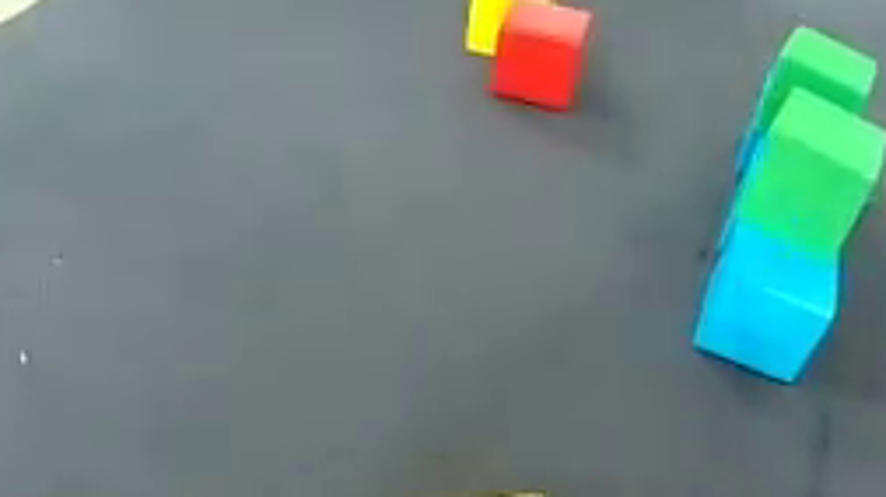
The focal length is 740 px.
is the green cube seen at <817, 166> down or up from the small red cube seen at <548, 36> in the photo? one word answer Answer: Down
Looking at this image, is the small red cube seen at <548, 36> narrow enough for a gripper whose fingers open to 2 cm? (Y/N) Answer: N
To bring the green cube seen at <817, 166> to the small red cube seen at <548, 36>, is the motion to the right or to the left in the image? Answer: Left
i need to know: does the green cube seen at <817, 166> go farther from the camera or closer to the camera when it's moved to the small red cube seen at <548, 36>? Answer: Farther
